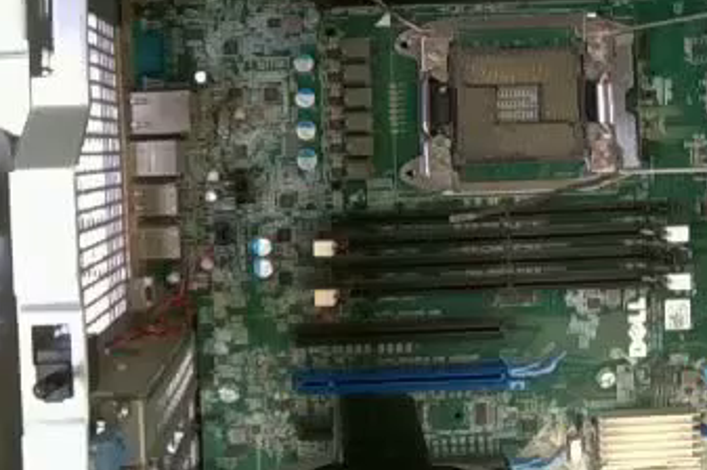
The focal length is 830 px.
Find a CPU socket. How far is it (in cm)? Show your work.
Location: (521, 97)
Opposite edges: (419, 109), (627, 99)
Apparent size = √((627 − 419)² + (109 − 99)²) = 208 px
Physical size ≈ 8.8 cm
Distance = focal length × physical size ÷ apparent size = 830 × 8.8 ÷ 208 = 35.1 cm
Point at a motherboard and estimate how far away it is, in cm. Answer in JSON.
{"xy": [498, 160], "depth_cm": 35.6}
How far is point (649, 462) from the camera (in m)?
0.35
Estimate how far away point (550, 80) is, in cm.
35.5
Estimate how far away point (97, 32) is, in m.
0.29
